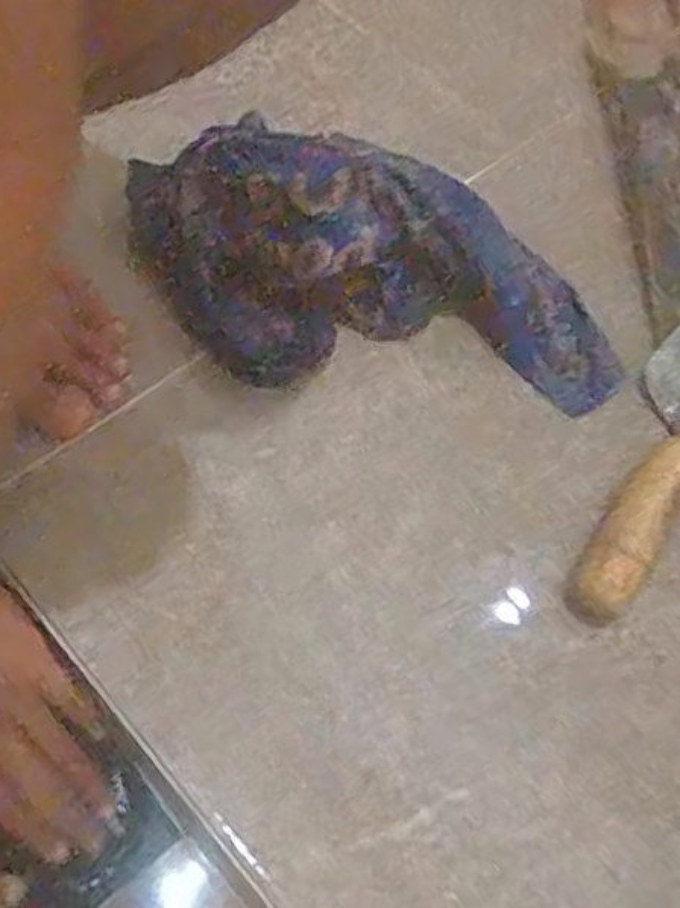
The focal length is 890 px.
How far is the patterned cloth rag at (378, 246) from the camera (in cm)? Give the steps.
Opposite edges: (133, 255), (578, 294)
True span ≈ 27.9 cm
Apparent span = √((578 − 133)² + (294 − 255)²) = 447 px
Distance = focal length × true span ÷ apparent span = 890 × 27.9 ÷ 447 = 55.6 cm
